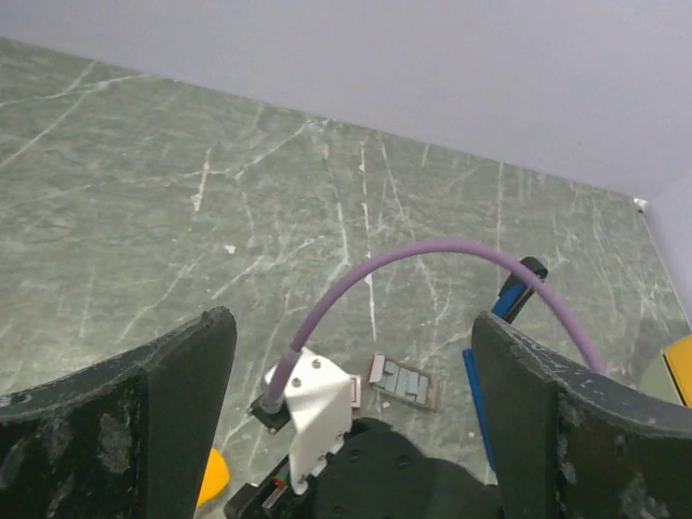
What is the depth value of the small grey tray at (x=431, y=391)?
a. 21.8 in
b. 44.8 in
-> a.
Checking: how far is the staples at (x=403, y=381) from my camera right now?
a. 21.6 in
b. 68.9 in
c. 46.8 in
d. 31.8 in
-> a.
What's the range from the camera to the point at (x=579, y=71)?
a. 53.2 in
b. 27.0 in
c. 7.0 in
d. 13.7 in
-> b.
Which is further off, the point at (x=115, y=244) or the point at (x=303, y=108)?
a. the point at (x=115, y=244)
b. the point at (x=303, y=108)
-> b.
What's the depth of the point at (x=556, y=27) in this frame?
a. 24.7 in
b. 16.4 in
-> a.
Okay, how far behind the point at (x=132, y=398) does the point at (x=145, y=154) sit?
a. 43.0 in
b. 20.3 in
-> b.
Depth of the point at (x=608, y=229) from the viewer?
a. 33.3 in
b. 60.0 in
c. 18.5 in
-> a.
